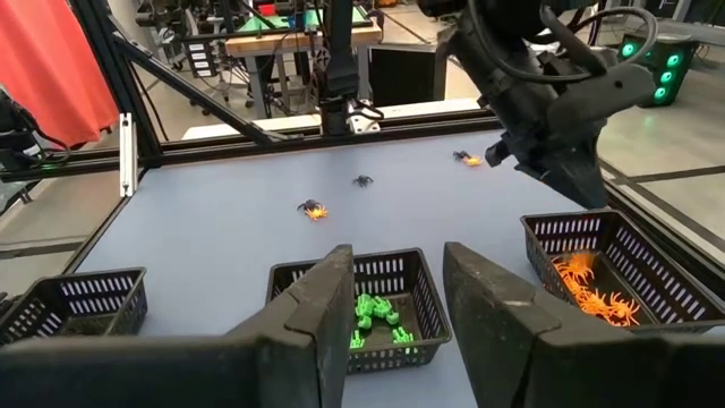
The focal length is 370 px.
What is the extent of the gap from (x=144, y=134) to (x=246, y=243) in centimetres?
34.7

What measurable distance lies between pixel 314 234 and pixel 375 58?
2.256 m

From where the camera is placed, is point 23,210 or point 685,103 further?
point 685,103

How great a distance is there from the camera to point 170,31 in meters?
1.828

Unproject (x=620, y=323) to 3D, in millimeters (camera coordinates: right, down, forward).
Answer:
(242, 115, 340)

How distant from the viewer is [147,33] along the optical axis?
6.238 ft

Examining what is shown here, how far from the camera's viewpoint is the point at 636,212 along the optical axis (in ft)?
1.506

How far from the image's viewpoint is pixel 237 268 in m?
0.453

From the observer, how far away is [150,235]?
1.714 feet

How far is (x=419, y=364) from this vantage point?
0.325m

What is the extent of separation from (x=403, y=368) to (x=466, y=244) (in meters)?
0.188

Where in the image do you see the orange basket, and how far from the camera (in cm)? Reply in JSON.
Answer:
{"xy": [634, 243], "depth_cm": 37.5}

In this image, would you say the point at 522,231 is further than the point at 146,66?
No

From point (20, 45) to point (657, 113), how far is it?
14.238ft

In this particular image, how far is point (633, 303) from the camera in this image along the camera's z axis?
0.360 m

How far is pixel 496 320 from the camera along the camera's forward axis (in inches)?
2.82

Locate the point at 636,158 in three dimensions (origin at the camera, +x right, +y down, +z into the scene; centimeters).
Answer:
(165.9, -25.4, 219.9)

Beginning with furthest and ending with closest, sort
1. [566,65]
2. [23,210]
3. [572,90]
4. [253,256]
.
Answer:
[23,210], [253,256], [566,65], [572,90]
